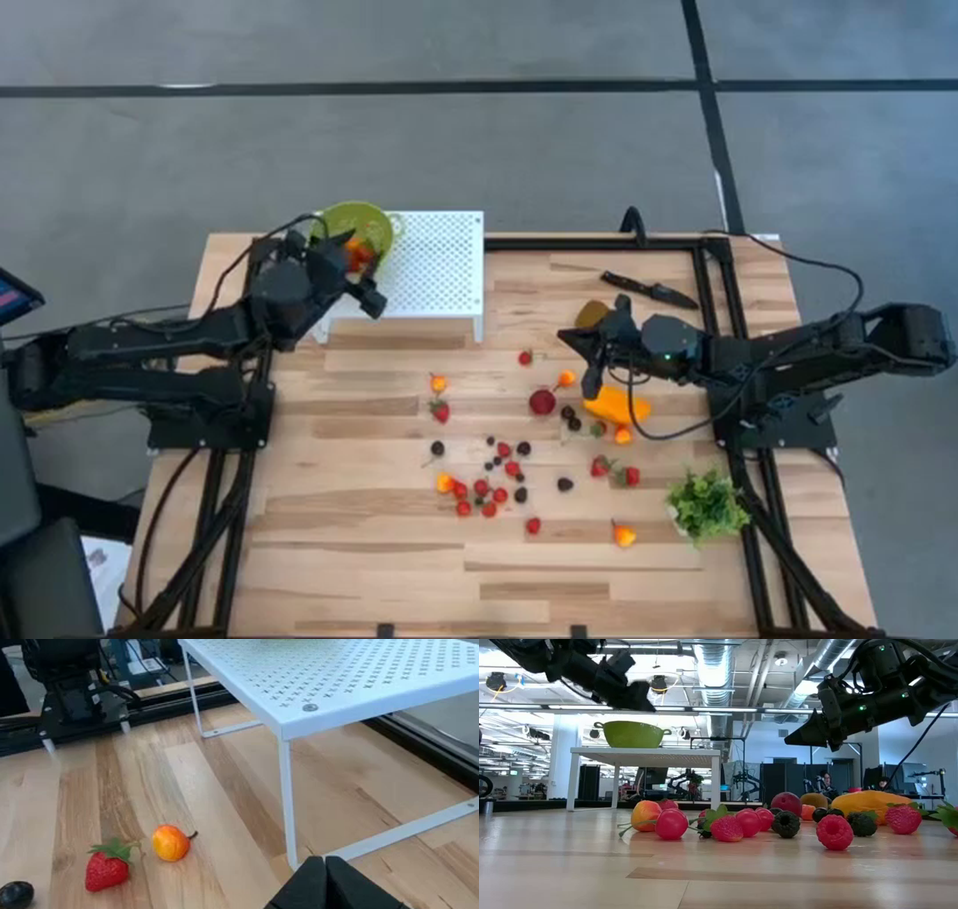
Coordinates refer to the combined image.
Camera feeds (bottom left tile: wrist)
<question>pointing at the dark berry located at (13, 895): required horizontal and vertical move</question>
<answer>You'd go 0.225 meters to the left and 0.110 meters down.</answer>
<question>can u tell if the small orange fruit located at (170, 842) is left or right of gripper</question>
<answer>It's left for the small orange fruit located at (170, 842).</answer>
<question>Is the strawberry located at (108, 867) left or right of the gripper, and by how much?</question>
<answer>0.158 meters to the left or so.</answer>
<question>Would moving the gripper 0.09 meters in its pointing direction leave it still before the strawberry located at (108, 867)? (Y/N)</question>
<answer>Y</answer>
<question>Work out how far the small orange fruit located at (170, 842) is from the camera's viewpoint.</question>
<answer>0.325 meters.</answer>
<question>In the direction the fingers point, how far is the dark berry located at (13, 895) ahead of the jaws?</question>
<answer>Estimated 0.149 meters.</answer>
